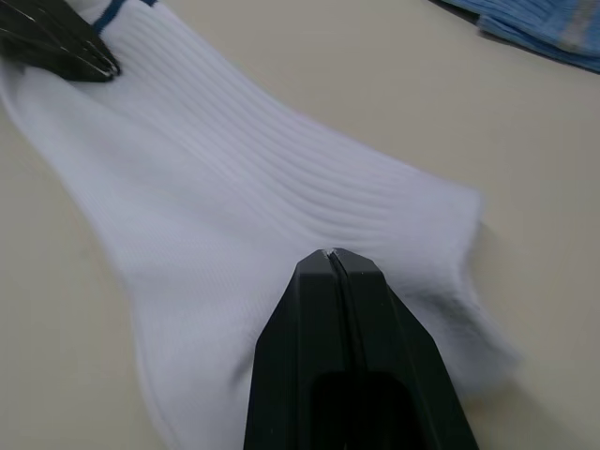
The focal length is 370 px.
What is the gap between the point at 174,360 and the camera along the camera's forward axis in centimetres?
8.9

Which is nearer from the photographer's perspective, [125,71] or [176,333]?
[176,333]

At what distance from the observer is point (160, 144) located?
134 millimetres

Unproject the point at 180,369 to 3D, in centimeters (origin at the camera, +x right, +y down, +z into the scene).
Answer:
(-2.8, 3.5, 8.7)

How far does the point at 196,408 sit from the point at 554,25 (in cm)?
21.1

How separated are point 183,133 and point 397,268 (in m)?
0.093

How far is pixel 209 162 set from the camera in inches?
5.00

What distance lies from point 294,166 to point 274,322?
62 millimetres

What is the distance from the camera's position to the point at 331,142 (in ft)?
0.400

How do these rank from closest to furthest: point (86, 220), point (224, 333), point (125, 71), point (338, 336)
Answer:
point (338, 336)
point (224, 333)
point (86, 220)
point (125, 71)

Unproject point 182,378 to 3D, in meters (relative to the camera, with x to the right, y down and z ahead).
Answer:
(-0.028, 0.036, 0.086)

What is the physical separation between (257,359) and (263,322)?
30 millimetres

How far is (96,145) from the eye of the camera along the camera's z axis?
134mm

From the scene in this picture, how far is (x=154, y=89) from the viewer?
0.149 m

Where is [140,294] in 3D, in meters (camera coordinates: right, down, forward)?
(-0.044, 0.019, 0.101)

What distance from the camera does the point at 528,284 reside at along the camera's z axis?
9.5cm

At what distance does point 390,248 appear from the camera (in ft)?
0.314

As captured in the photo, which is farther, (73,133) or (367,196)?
(73,133)

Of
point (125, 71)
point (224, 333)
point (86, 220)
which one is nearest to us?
point (224, 333)

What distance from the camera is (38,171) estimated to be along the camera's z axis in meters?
0.129

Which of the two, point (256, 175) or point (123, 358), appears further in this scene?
point (256, 175)

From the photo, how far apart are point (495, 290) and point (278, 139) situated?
0.080 metres

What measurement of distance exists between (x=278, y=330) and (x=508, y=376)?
0.190ft
